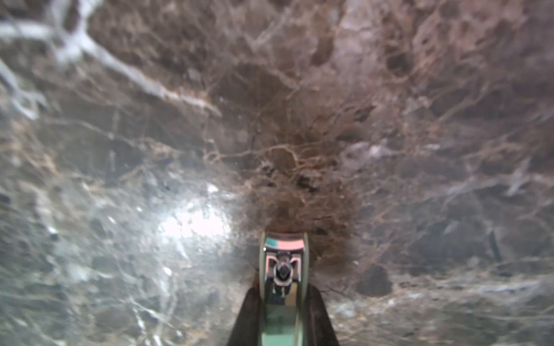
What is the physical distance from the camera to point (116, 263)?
9.6 centimetres

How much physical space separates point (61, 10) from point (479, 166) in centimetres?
14.5

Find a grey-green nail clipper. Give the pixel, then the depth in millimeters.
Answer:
(282, 268), 84 millimeters

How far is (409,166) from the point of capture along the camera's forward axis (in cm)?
7.6

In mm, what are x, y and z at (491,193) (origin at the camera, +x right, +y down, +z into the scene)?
(80, 7, 78)

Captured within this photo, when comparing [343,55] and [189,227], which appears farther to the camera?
[189,227]

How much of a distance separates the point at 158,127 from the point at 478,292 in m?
0.148

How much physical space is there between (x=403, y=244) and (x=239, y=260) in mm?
69

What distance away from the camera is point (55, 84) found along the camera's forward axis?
7.3 centimetres

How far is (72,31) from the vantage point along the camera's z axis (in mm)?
68

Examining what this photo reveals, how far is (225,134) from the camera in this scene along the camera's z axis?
0.075 meters

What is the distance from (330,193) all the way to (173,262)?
74 mm

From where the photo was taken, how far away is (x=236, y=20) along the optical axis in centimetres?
6.5

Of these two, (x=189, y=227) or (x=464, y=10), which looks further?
(x=189, y=227)

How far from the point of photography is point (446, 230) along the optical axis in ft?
0.274

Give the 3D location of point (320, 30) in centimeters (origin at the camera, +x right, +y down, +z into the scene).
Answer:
(1.3, -4.0, 6.4)

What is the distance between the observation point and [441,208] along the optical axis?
0.264 ft

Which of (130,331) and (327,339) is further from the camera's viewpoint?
(130,331)
